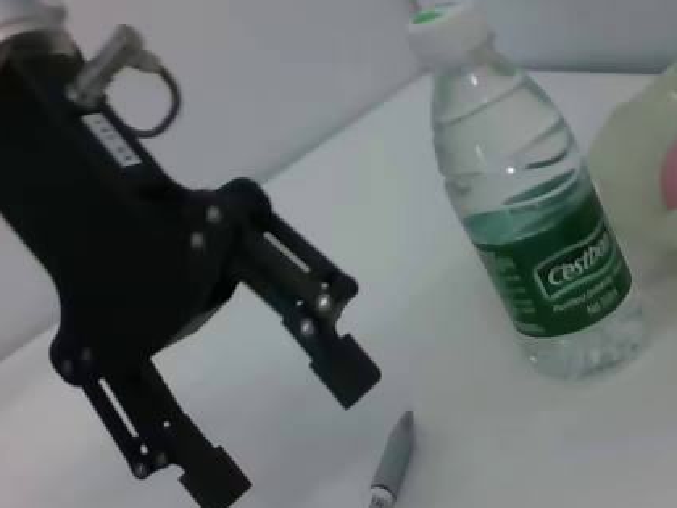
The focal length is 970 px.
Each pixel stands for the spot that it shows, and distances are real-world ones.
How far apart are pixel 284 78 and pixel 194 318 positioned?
62.7 cm

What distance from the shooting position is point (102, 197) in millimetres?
315

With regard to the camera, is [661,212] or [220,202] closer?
[220,202]

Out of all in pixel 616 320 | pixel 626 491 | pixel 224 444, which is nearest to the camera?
pixel 626 491

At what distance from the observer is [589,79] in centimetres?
74.9

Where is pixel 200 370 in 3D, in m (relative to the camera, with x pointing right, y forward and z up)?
(-0.091, 0.650, -0.077)

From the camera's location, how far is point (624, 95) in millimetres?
690

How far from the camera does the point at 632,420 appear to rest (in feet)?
1.33

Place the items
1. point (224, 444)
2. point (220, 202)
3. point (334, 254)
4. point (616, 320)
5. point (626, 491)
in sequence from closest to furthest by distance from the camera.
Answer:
point (220, 202)
point (626, 491)
point (616, 320)
point (224, 444)
point (334, 254)

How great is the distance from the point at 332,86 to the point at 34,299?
33.5 centimetres

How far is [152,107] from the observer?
880 mm

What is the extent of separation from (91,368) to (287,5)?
62.6cm

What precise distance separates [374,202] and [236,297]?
0.423 ft

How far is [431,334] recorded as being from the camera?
0.54m

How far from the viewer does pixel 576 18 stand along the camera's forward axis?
750mm

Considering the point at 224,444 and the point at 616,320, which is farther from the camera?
the point at 224,444

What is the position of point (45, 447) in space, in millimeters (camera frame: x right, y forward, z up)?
(-195, 666, -130)

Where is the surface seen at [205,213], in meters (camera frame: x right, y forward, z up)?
(-0.042, 0.312, 0.013)

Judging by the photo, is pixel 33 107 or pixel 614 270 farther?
pixel 614 270

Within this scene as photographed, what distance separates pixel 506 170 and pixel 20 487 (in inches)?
15.90

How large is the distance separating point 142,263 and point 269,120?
0.62m

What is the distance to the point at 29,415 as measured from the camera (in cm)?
72.8

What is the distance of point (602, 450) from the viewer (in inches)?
15.67
